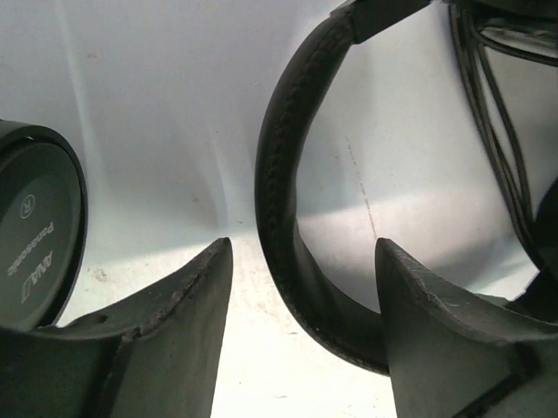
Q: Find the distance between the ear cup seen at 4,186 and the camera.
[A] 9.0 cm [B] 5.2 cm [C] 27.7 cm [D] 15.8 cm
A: [A] 9.0 cm
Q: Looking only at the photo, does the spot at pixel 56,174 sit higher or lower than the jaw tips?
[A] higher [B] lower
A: [A] higher
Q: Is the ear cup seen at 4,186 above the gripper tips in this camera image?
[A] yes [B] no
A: [A] yes
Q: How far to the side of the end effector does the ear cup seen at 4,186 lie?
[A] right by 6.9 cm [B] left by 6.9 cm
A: [B] left by 6.9 cm
